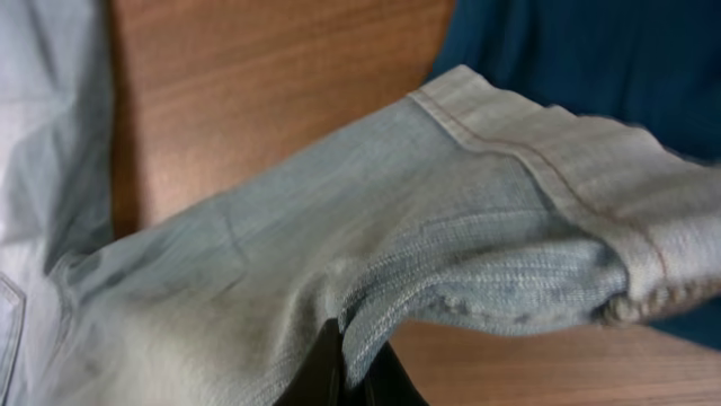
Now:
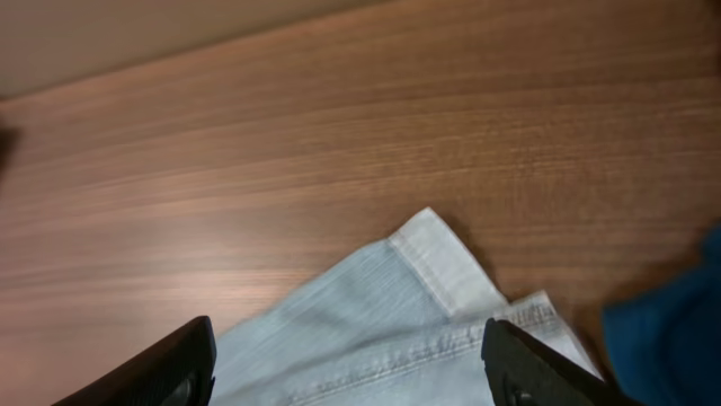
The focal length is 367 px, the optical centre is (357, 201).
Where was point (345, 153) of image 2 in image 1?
out of view
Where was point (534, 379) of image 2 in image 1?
on the gripper
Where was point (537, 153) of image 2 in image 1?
out of view
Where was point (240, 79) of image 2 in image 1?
out of view
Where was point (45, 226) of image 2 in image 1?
out of view
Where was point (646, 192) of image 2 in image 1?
out of view
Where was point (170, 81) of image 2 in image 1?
out of view
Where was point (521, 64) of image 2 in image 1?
out of view
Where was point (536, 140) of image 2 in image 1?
out of view
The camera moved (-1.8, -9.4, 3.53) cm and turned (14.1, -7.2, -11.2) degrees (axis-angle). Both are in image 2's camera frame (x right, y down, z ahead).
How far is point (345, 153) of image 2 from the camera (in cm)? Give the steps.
In image 1: out of view, so can't triangulate
Depth ~ 28.9 cm
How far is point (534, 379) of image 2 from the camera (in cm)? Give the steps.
In image 1: it moves with the camera, so can't triangulate
Depth ~ 7.1 cm
